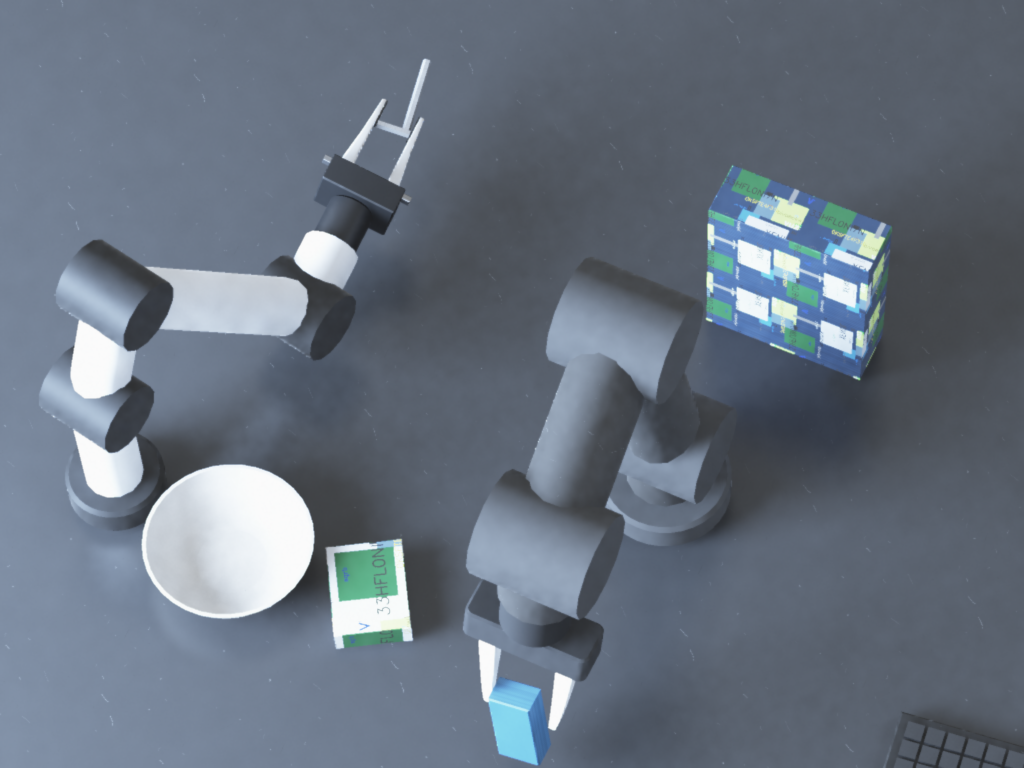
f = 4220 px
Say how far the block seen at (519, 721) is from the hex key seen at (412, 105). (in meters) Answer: 0.67
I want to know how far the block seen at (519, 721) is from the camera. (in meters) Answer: 3.77
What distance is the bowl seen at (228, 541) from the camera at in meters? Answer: 3.98
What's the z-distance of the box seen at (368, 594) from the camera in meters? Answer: 3.92
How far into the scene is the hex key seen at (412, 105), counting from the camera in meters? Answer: 4.11
